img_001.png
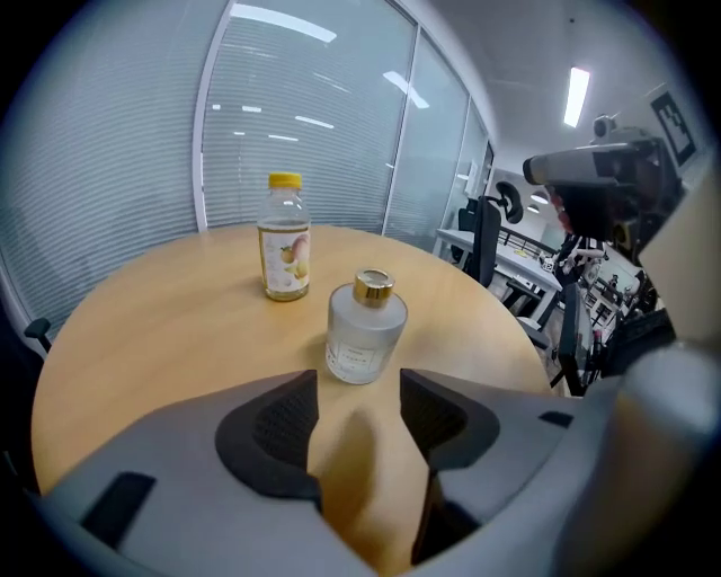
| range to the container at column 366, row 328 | 11 cm |
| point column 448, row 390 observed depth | 6 cm |
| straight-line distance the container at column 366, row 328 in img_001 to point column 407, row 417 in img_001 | 6 cm |
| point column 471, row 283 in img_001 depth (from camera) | 42 cm |
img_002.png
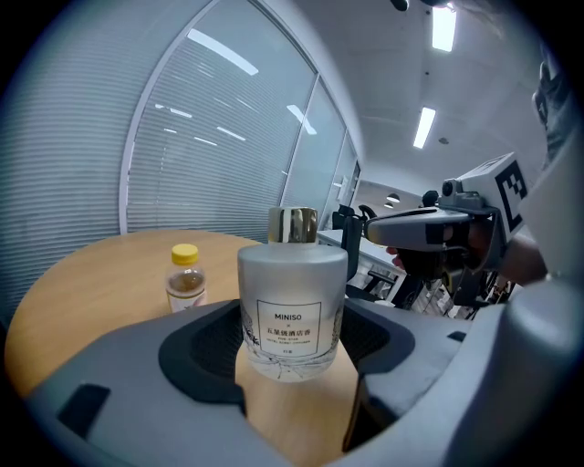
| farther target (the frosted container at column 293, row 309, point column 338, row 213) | point column 338, row 213 |
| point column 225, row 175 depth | 75 cm |
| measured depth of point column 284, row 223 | 7 cm |
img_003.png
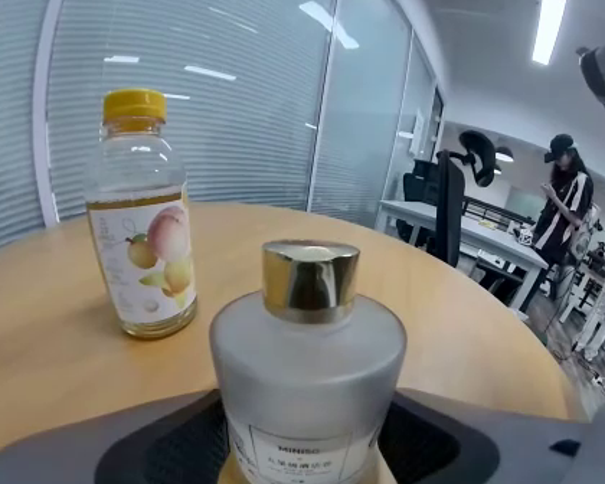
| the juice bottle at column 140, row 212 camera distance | 11 cm |
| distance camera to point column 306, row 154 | 111 cm |
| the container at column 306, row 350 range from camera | 5 cm |
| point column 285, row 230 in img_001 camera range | 19 cm |
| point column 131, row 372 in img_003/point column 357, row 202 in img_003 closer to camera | point column 131, row 372 in img_003 |
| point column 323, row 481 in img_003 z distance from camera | 5 cm |
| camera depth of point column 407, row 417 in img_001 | 9 cm |
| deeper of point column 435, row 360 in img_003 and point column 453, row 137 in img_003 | point column 453, row 137 in img_003 |
